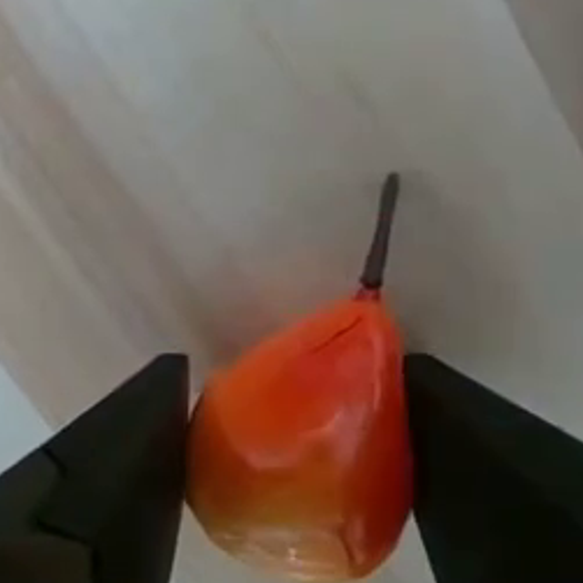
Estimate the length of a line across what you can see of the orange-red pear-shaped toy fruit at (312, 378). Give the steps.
Physical span ≈ 2.4 cm
Edge pixels: (210, 378), (402, 378)
Apparent span = 402 - 210 = 192 px
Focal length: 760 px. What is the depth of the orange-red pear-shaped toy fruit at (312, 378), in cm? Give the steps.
Depth = focal length × physical span / apparent span = 760 × 2.4 / 192 = 9.5 cm
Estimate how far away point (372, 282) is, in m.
0.103
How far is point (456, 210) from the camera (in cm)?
9.8
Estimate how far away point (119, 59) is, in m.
0.099
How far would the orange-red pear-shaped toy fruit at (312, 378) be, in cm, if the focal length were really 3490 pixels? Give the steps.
Depth = focal length × physical span / apparent span = 3490 × 2.4 / 192 = 43.6 cm
